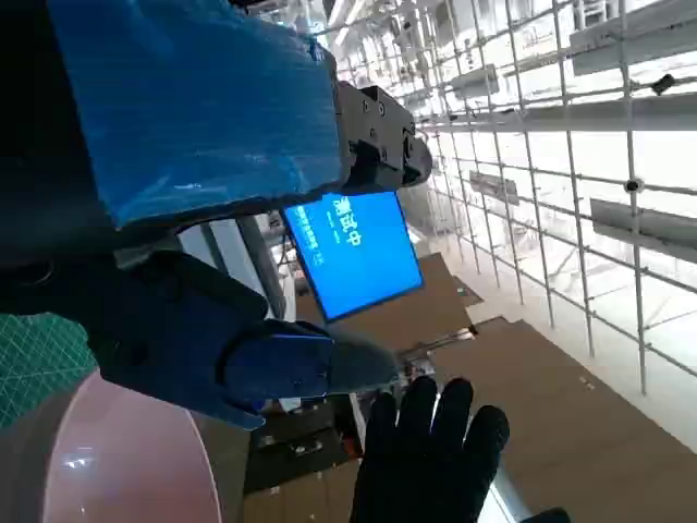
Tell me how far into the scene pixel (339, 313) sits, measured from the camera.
133.1 cm.

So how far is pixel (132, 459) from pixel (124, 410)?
3.3 cm.

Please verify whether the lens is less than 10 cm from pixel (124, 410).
No.

